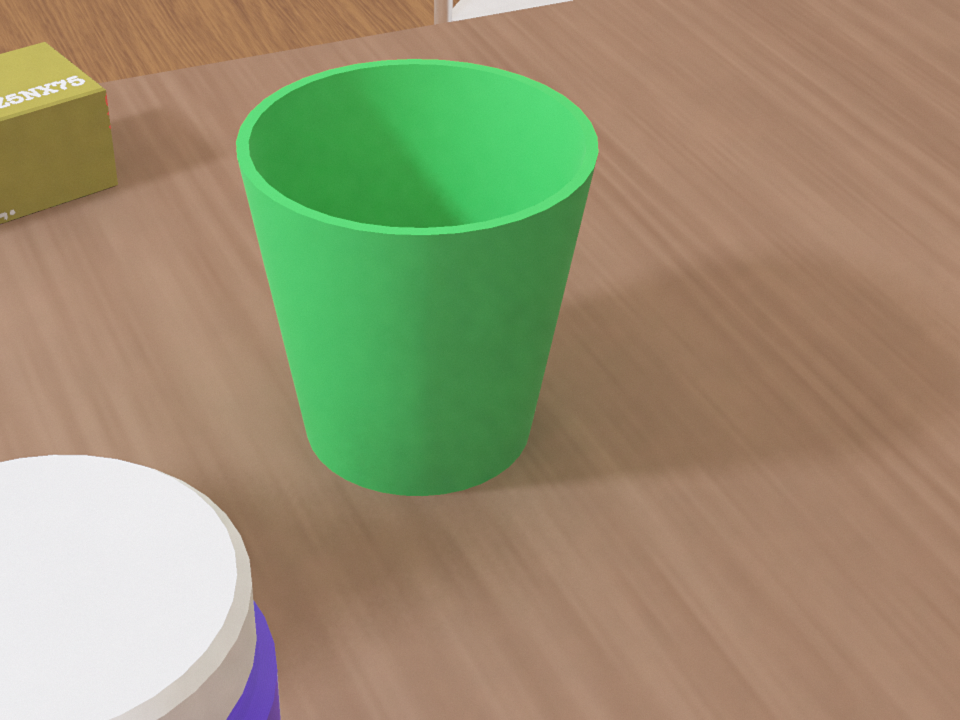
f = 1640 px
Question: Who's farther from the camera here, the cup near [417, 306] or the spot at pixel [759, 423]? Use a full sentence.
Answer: Between the cup near [417, 306] and the spot at pixel [759, 423], the more distant from the lens is the spot at pixel [759, 423].

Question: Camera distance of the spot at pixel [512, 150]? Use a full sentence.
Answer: The range from the camera to the spot at pixel [512, 150] is 17.1 inches.

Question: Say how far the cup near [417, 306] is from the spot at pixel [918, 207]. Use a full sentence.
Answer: The actual distance between the cup near [417, 306] and the spot at pixel [918, 207] is close to 9.4 inches.

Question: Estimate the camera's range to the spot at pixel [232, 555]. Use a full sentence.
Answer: In camera coordinates, the spot at pixel [232, 555] has a depth of 9.3 inches.

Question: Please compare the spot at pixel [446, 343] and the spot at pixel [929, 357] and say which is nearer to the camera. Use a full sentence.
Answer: For the spot at pixel [446, 343] versus the spot at pixel [929, 357], closer to the camera is the spot at pixel [446, 343].

